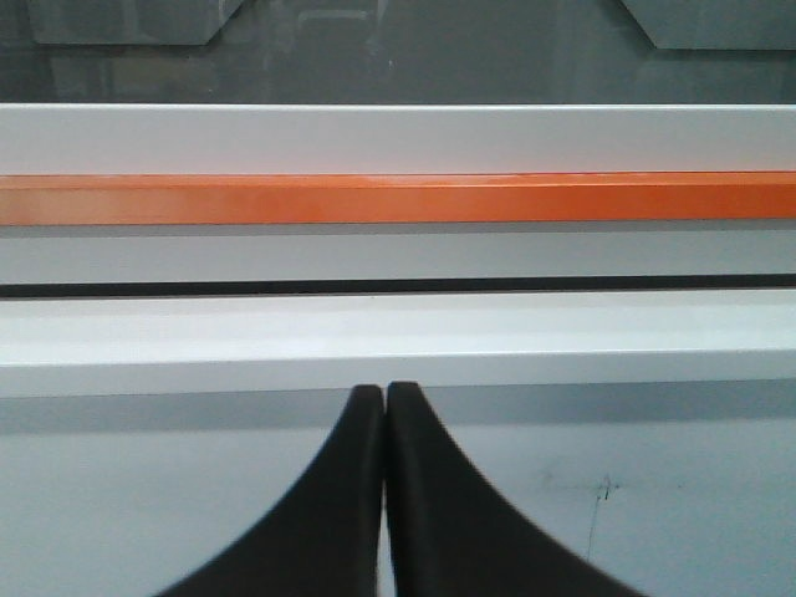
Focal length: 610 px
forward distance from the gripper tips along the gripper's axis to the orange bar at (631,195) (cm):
22
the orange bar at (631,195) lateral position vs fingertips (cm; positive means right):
13
